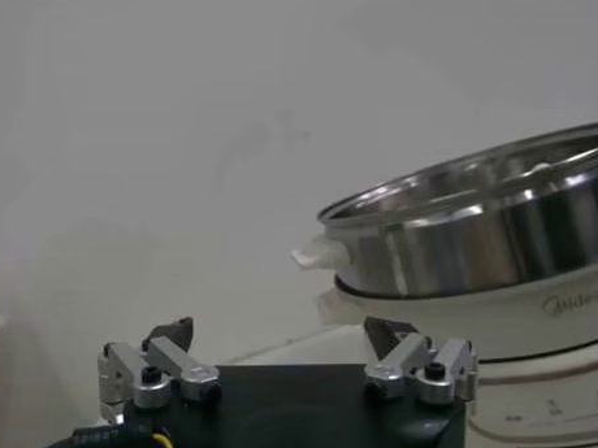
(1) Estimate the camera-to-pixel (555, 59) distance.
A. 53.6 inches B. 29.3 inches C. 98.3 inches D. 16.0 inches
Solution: B
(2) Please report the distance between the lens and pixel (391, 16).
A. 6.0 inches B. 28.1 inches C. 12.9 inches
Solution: B
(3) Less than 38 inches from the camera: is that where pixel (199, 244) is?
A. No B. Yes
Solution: B
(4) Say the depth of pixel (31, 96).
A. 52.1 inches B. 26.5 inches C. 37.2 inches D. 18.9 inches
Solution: B
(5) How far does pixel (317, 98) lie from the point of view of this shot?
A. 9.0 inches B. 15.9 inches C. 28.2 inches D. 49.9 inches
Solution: C
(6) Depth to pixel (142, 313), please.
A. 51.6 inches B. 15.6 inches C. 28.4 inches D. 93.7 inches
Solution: C
